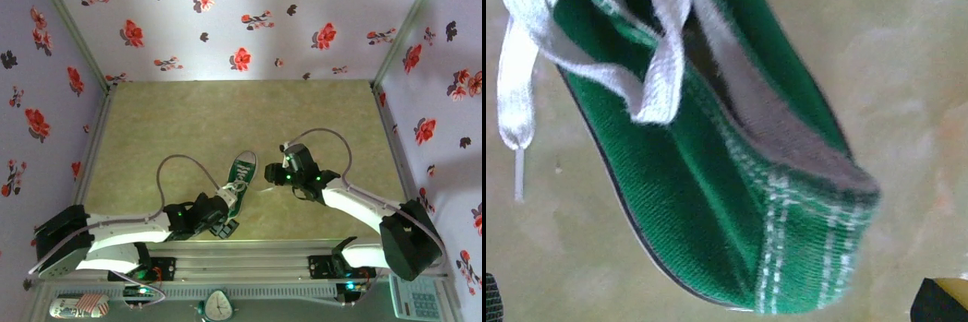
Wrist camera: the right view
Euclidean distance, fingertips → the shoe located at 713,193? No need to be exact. Around 0.02 m
